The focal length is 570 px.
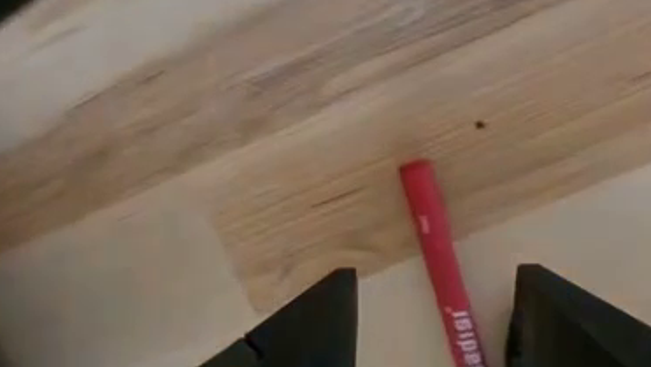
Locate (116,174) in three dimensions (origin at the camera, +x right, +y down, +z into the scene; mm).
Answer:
(-55, -2, 158)

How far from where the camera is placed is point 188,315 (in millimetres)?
162

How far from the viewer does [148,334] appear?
0.165 metres

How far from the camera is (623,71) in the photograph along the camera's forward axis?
12.8 cm

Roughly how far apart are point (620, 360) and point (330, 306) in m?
0.041

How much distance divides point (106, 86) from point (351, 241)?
75 millimetres

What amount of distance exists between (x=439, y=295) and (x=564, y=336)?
6.5 centimetres

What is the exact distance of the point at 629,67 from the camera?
12.8 cm

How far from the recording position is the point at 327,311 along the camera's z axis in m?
0.084

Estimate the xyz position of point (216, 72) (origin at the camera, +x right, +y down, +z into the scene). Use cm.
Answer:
(-2.7, -2.8, 14.8)

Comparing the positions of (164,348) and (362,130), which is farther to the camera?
(164,348)

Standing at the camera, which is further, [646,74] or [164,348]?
[164,348]

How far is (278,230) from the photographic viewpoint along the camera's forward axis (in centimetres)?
15.2

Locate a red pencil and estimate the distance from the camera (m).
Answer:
(453, 318), 0.142 m

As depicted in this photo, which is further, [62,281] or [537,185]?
[62,281]

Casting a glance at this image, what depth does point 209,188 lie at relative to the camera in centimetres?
15.4

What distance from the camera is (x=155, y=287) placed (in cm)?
16.2

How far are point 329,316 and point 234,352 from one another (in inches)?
0.60
